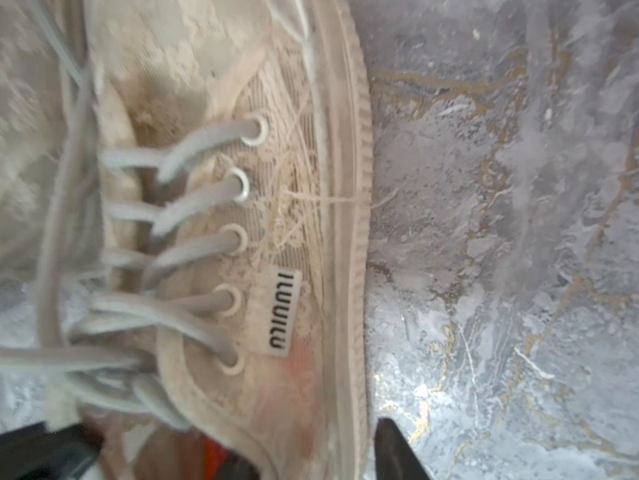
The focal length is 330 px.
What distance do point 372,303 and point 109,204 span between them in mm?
105

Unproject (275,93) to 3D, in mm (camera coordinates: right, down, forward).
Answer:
(-13, -40, 98)

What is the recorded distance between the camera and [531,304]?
0.413 feet

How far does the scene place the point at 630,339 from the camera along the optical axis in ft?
0.38

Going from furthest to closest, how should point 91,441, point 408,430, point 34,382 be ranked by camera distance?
point 34,382 → point 408,430 → point 91,441

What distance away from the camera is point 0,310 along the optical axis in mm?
231

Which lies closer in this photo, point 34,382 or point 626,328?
point 626,328

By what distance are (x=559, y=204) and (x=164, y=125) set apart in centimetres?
14.1

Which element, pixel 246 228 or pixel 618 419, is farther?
pixel 618 419

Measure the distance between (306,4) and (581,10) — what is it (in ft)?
0.31

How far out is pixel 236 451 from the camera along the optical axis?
2.96 inches

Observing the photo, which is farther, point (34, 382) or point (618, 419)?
point (34, 382)

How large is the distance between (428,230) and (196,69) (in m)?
0.10

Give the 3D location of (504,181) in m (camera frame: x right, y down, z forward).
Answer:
(0.070, -0.021, 0.124)

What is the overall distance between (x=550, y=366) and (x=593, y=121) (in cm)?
8.6

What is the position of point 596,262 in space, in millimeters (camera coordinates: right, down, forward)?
(101, 8, 118)

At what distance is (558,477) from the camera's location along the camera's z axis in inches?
5.10

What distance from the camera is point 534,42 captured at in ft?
0.38

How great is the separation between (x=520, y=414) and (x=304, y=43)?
0.502ft

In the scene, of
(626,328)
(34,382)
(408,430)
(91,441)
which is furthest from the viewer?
(34,382)

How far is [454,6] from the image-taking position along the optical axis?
0.12 meters

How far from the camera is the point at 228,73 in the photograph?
0.10 metres

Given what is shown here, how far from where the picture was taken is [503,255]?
12.7 cm
